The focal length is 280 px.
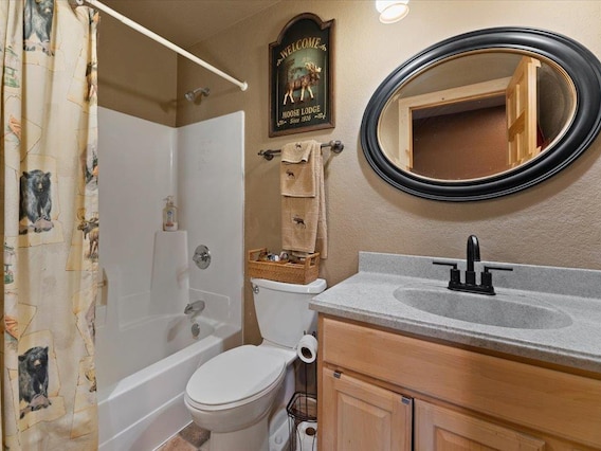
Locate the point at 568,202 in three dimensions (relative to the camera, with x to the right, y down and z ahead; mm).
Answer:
(988, -85, 1090)

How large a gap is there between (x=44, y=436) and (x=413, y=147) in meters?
1.88

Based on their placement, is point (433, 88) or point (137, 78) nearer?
point (433, 88)

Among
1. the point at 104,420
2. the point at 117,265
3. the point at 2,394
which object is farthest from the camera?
the point at 117,265

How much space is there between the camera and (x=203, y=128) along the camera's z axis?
1.98m

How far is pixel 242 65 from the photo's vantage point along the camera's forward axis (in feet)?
6.00

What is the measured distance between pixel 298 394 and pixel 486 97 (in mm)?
1694

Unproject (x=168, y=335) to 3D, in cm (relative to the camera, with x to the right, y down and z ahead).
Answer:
(-95, 79, 196)

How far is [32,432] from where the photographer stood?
925mm

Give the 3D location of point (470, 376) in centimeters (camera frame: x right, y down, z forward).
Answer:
(44, 39, 75)

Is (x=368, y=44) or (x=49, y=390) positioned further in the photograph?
(x=368, y=44)

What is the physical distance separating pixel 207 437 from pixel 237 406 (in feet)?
2.05

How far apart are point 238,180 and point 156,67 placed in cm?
117

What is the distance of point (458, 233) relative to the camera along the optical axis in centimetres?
125

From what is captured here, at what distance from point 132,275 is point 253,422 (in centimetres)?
133

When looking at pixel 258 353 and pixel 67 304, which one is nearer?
pixel 67 304

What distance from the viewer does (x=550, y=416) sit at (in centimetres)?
67

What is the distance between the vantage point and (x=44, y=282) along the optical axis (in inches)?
37.4

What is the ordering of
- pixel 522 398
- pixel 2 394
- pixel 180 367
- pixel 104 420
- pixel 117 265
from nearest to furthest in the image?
pixel 522 398, pixel 2 394, pixel 104 420, pixel 180 367, pixel 117 265

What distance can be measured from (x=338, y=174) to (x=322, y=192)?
129 mm

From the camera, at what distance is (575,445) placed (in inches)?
26.1

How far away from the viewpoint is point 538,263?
1.13 m

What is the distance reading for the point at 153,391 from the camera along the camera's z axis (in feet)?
4.21
